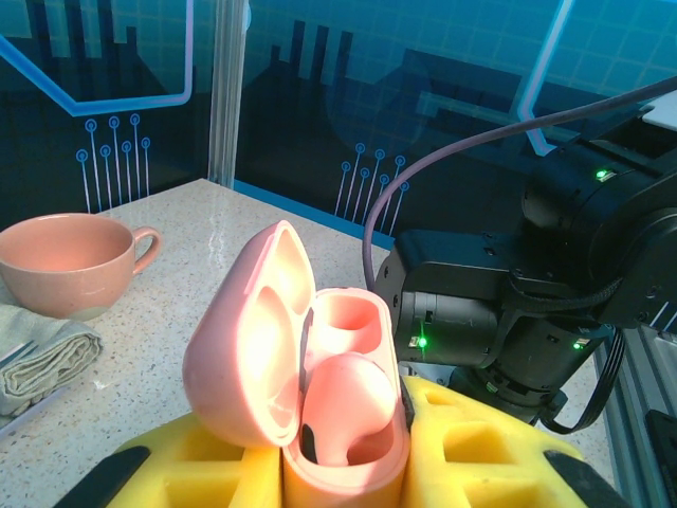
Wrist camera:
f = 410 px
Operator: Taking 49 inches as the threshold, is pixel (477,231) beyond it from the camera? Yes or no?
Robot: No.
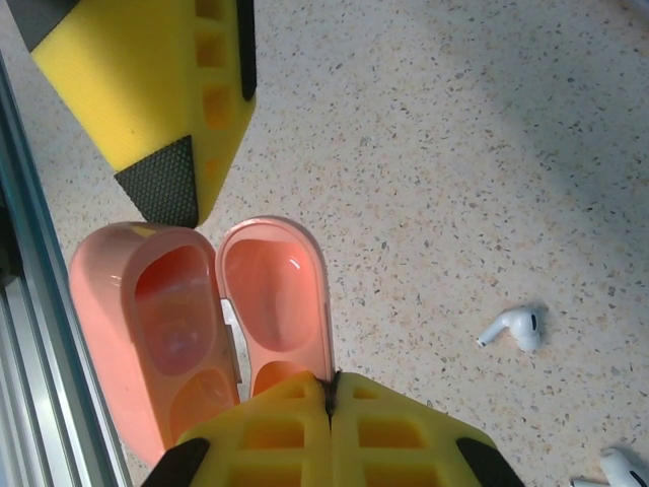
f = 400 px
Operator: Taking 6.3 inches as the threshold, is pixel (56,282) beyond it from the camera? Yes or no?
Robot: Yes.
